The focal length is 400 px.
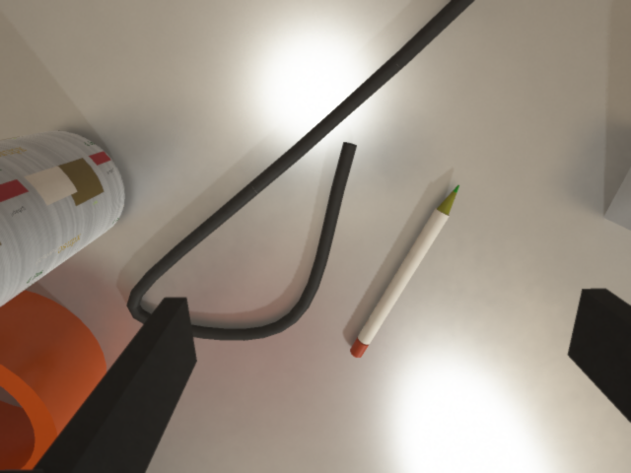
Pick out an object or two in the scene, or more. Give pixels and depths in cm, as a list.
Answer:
- pen [403,274]: 20.5 cm

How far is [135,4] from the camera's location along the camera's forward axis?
16.7 cm

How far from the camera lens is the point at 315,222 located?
0.202 meters

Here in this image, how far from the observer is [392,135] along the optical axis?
0.612 feet

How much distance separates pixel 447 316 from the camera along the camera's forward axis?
22.2cm

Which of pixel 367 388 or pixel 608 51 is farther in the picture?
pixel 367 388

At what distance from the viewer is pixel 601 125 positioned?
184mm

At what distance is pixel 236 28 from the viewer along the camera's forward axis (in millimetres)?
170

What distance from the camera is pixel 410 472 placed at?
0.876 ft

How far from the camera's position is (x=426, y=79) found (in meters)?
0.178

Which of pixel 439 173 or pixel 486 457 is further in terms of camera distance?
pixel 486 457

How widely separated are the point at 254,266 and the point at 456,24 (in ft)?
0.484

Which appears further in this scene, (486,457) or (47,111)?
(486,457)

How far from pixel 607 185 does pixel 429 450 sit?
190 millimetres

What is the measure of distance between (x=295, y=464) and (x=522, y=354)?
16.1 centimetres

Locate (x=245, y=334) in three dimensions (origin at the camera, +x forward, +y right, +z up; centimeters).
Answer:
(22.0, -3.9, -5.4)

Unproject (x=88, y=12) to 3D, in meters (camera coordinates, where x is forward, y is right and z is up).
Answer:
(0.169, -0.097, 0.095)

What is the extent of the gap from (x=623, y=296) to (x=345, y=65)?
0.194 metres
